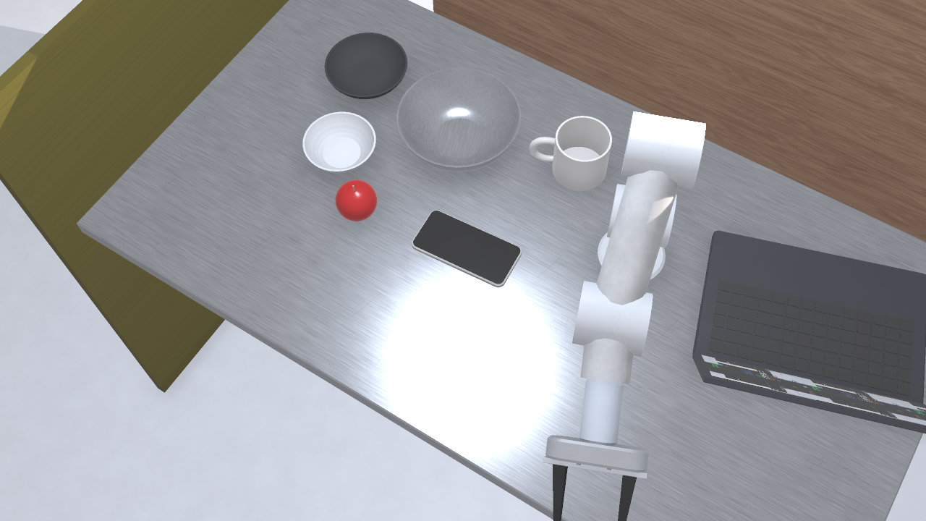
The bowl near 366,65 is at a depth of 5 feet.
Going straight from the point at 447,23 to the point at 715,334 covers 2 feet.
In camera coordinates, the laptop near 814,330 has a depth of 4 feet.
